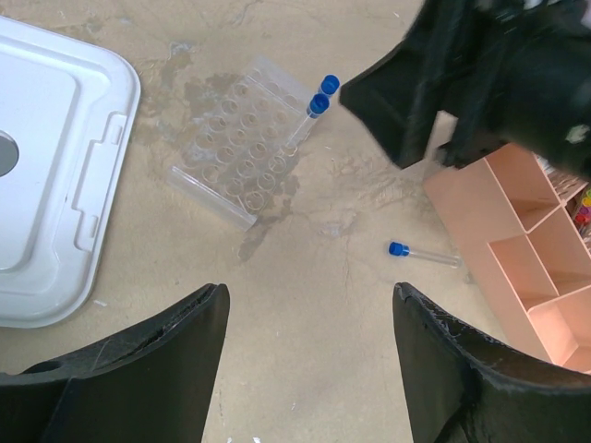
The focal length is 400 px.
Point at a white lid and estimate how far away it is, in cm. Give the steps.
Position in the image: (31, 87)
Edges: (36, 28), (36, 326)
Span in the image = 326 - 28 = 298 px
Physical span ≈ 21.6 cm
Depth = focal length * physical span / span in the image = 400 * 21.6 / 298 = 29.0 cm
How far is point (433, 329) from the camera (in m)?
0.097
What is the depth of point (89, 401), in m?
0.061
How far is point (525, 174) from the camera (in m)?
0.389
